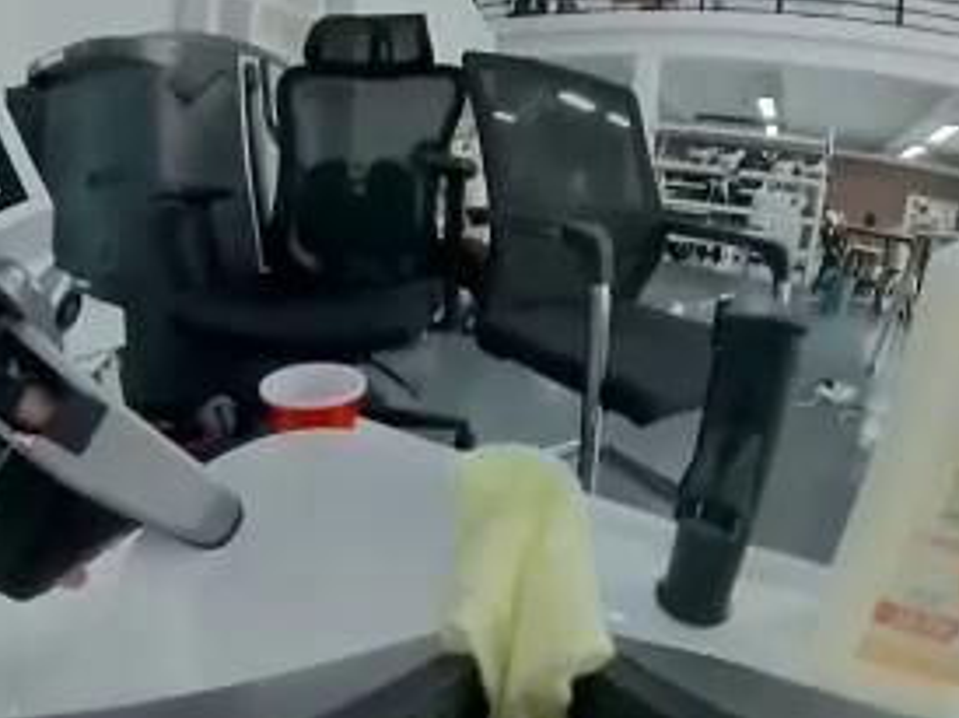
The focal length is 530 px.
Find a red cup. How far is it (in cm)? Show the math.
Position in the image: (309, 397)
Edge pixels: (264, 400), (362, 395)
Size in the image = sqrt((362 - 264)^2 + (400 - 395)^2) = 98 px
Physical size ≈ 7.0 cm
Distance = focal length * physical size / size in the image = 530 * 7.0 / 98 = 37.9 cm
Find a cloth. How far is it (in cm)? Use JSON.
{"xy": [526, 604], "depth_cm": 9.5}
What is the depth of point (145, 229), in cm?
102.3
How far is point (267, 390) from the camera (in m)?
0.350
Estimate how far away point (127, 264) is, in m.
1.037
